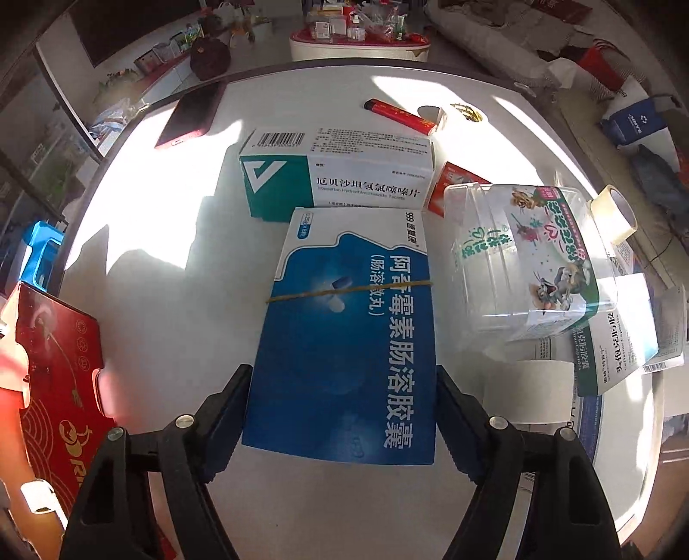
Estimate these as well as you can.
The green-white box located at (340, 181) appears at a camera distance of 13.4 centimeters.
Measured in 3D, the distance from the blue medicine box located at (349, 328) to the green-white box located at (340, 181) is 8.0 centimeters.
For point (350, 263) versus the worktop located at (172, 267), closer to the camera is point (350, 263).
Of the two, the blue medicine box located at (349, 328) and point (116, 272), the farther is point (116, 272).
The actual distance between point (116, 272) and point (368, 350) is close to 20.8 centimeters.
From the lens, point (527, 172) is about 18.0 centimeters away.
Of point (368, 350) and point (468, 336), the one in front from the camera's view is point (368, 350).
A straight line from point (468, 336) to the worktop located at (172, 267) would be 19.3 centimeters long.
